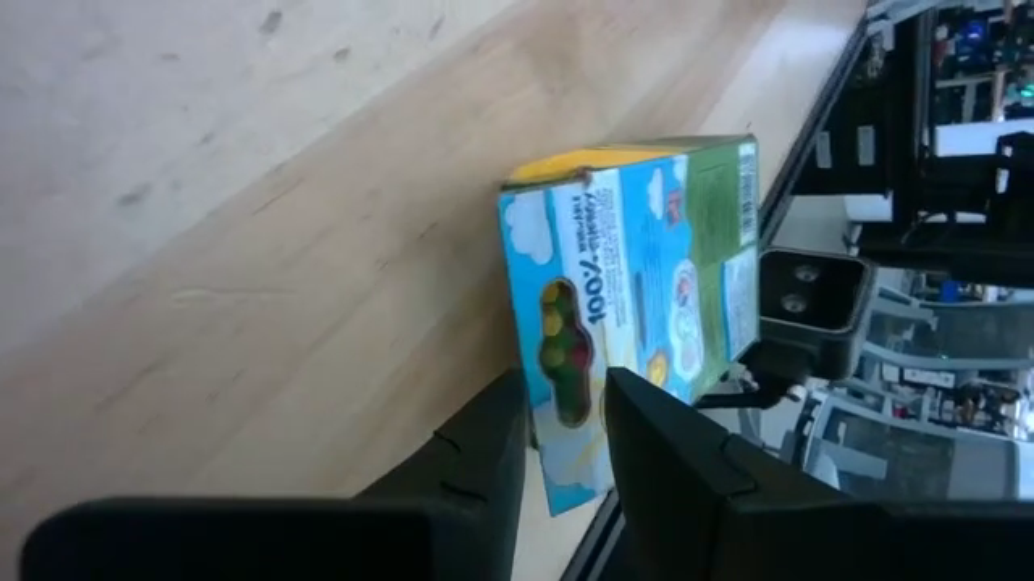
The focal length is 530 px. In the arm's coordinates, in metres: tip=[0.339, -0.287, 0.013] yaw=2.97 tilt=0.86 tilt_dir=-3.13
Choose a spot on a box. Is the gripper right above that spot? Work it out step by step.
Box: pixel (630, 217)
Going straight down, the gripper lands at: (549, 380)
Gap right in the picture ≈ 0.025 m
Gap up in the picture ≈ 0.034 m
Picture right, in the arm's axes = (cos(yaw), sin(yaw)) = (cos(2.97), sin(2.97)) = (-0.985, 0.171)
Picture up, in the arm's axes = (-sin(yaw), cos(yaw)) = (-0.171, -0.985)
Move = gap right × picture right + gap up × picture up = 0.025 × (-0.985, 0.171) + 0.034 × (-0.171, -0.985) = (-0.030, -0.029) m
New position = tip + move = (0.339, -0.287) + (-0.030, -0.029) = (0.309, -0.316) m
Length of the move = √((-0.030)² + (-0.029)²) = 0.042 m
Lined up (within 0.02 m)? 0.042 ≥ 0.02, so no
